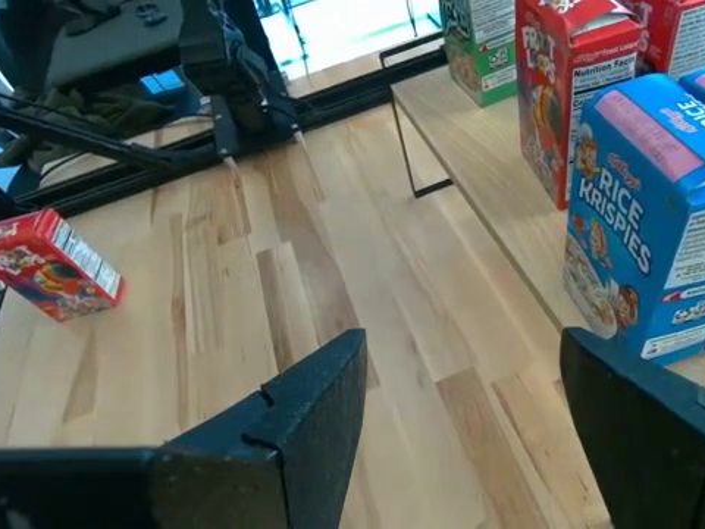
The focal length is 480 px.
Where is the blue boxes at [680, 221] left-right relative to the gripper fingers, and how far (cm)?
7.5cm right

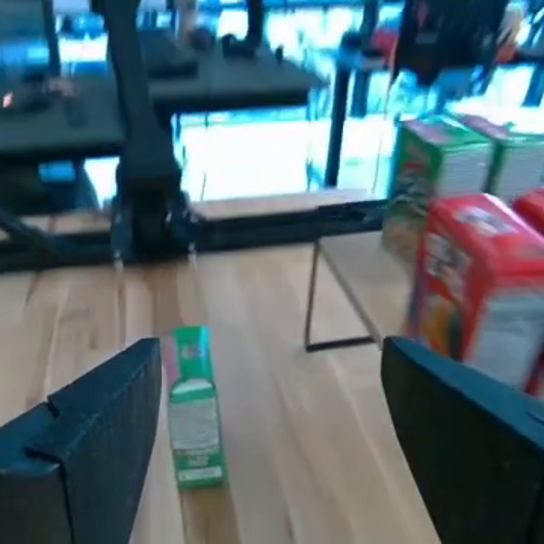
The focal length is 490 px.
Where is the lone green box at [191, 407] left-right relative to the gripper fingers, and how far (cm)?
4.1cm left

